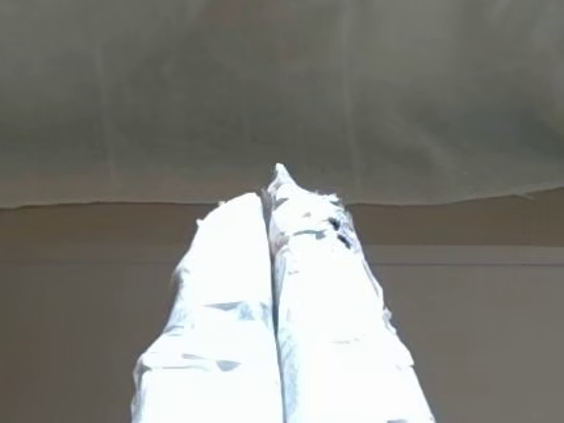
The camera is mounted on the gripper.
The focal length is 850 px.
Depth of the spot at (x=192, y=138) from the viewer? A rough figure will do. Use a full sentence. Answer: The camera sees the spot at (x=192, y=138) at a depth of 495 mm.
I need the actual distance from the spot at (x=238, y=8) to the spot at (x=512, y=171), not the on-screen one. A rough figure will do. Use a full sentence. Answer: Going straight from the spot at (x=238, y=8) to the spot at (x=512, y=171) covers 183 mm.
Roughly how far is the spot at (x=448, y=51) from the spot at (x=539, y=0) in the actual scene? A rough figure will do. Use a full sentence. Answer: The distance separating the spot at (x=448, y=51) and the spot at (x=539, y=0) is roughly 53 mm.
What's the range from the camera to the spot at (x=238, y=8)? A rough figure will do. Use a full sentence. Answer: The spot at (x=238, y=8) has a depth from the camera of 465 mm.
